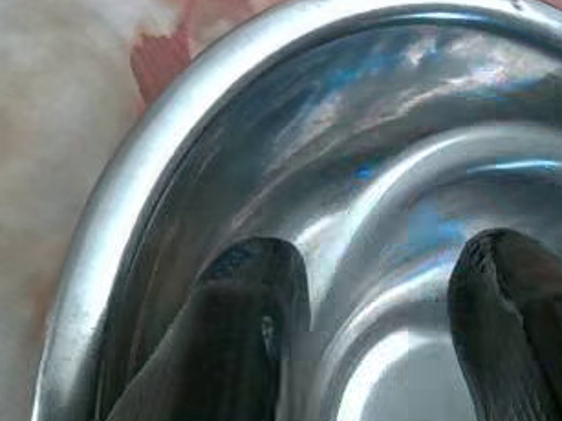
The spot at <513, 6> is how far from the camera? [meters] 0.158
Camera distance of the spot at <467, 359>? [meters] 0.099
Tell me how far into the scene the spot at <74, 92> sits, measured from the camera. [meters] 0.148
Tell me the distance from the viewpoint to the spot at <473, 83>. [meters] 0.160
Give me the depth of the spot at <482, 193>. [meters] 0.156
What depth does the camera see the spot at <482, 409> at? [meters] 0.094
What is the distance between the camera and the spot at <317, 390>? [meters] 0.143
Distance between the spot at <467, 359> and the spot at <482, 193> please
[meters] 0.064
